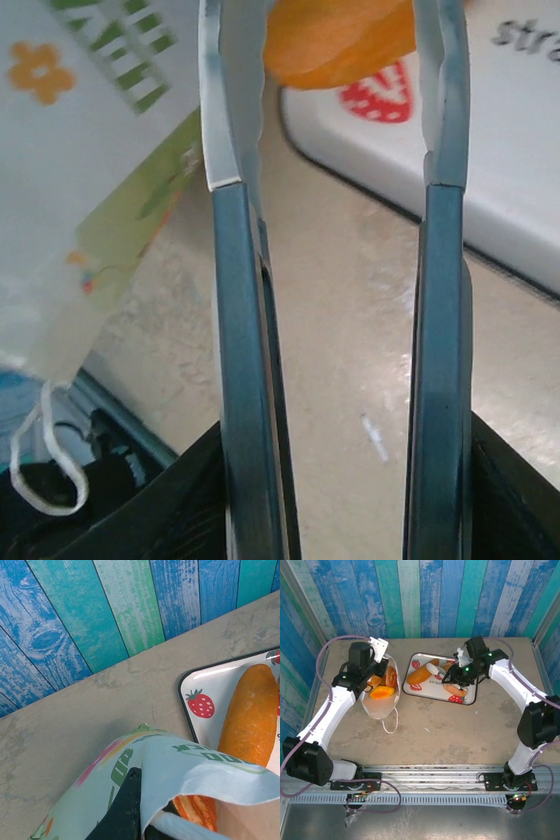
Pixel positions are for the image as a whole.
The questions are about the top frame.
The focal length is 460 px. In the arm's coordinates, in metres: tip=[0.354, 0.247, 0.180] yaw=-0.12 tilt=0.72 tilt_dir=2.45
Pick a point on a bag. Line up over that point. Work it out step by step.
Bag: pixel (74, 140)
Spot straight below the gripper: (348, 433)
Gap right in the image ≈ -0.177 m
Gap up in the image ≈ 0.084 m
Image right, in the arm's axes = (cos(yaw), sin(yaw)) = (cos(-0.12), sin(-0.12)) = (0.993, -0.120)
Image up, in the arm's axes = (-sin(yaw), cos(yaw)) = (0.120, 0.993)
Move = gap right · image right + gap up · image up = -0.177 · (0.993, -0.120) + 0.084 · (0.120, 0.993) = (-0.166, 0.105) m
New position = tip + move = (0.354, 0.247) + (-0.166, 0.105) = (0.188, 0.352) m
Distance to move = √((-0.166)² + 0.105²) = 0.196 m
Lined up to begin with (within 0.02 m)? 0.196 ≥ 0.02, so no
